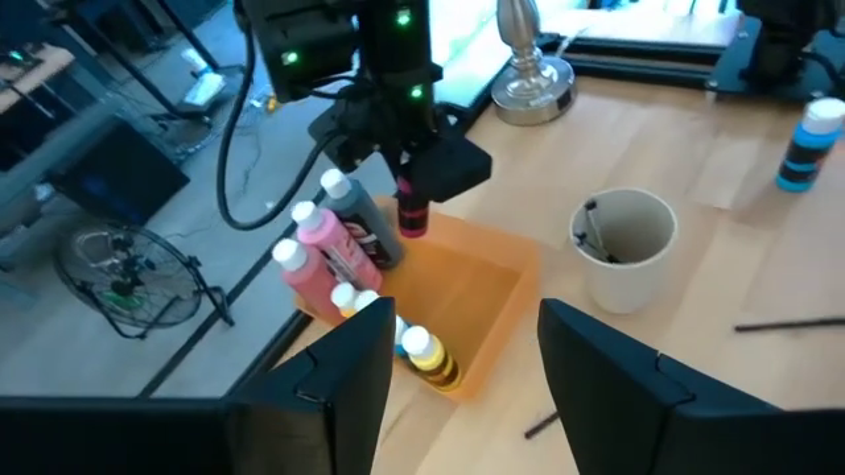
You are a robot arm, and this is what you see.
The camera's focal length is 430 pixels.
(1) Which side of the cup is the inner side, facing the magenta paint bottle located at <321, 231>, in the image, right or left?
Solution: left
(2) Which direction, right or left from the camera's perspective, does the magenta paint bottle located at <321, 231> travel if someone pushes it directly toward the cup?
Solution: right
